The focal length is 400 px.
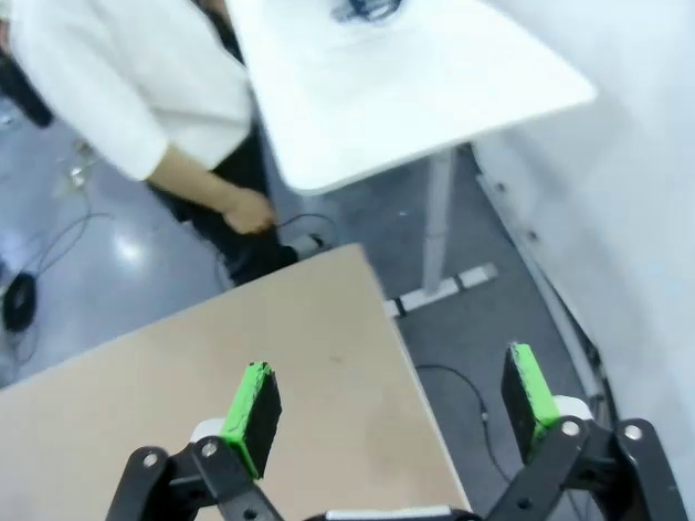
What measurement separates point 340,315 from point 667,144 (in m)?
0.59

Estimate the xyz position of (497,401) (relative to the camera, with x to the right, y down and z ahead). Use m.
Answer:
(0.464, 0.434, 1.129)

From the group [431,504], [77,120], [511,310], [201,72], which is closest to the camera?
[431,504]

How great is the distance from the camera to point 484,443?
1.07 m

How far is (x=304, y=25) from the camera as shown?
0.75m

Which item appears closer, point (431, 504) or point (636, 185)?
point (431, 504)

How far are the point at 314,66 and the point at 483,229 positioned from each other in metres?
0.99

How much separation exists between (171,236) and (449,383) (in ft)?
4.45

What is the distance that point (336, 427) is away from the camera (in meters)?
0.37

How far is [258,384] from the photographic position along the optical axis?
0.384 ft

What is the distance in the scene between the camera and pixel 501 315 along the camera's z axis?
1.26 m

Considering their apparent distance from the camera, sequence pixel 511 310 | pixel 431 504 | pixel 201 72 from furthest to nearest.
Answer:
pixel 511 310 → pixel 201 72 → pixel 431 504

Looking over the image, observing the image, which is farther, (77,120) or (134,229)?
(134,229)

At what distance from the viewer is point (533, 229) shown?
3.840ft

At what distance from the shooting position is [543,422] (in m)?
0.09

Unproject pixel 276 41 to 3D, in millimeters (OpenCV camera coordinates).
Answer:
(-145, -449, 730)

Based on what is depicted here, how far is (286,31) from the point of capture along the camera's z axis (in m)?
0.75

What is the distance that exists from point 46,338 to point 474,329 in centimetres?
194.0

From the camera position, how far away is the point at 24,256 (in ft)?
6.24

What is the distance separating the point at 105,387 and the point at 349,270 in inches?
13.32

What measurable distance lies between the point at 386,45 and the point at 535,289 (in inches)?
38.72

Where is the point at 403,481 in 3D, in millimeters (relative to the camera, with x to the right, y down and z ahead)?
(52, 205, 331)

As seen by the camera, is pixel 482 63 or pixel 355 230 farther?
pixel 355 230
